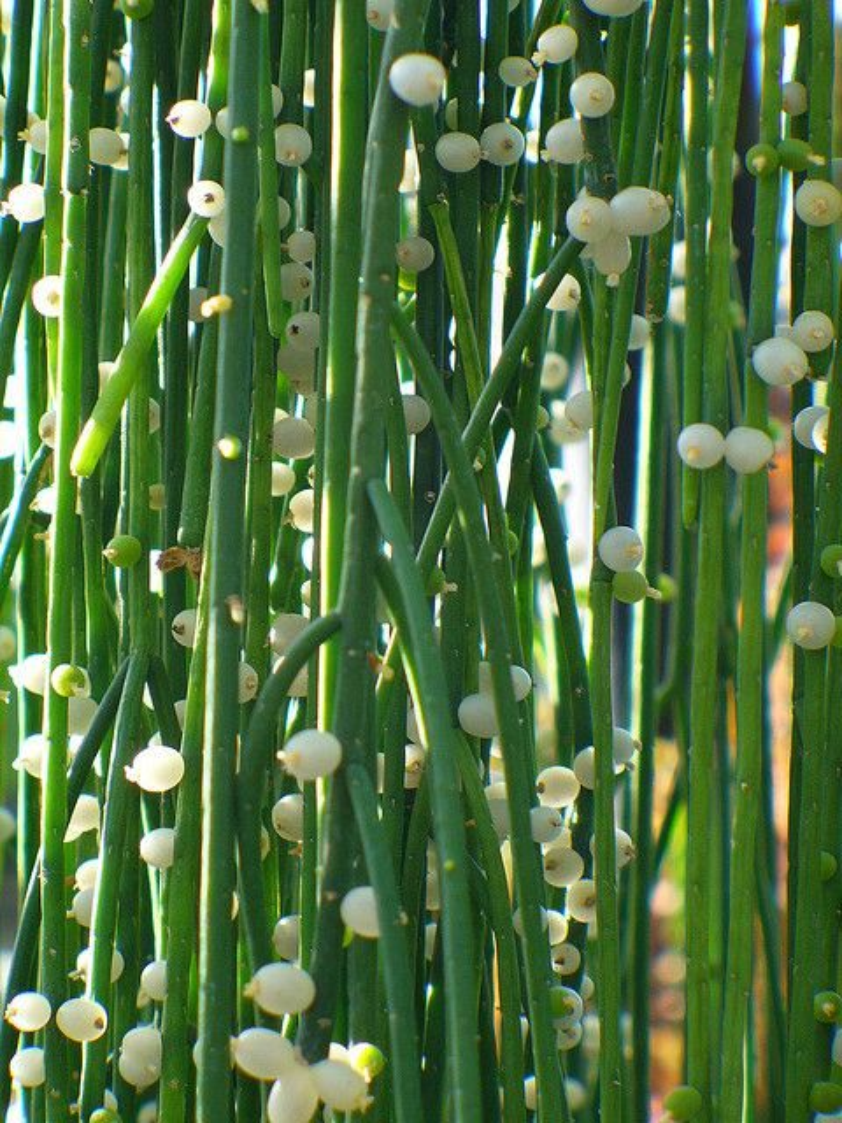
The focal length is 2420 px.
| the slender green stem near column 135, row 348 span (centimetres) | 3.2 |
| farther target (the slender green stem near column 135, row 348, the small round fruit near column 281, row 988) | slender green stem |
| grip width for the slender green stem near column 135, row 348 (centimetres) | 0.3 |
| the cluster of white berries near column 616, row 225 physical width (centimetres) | 1.1 |
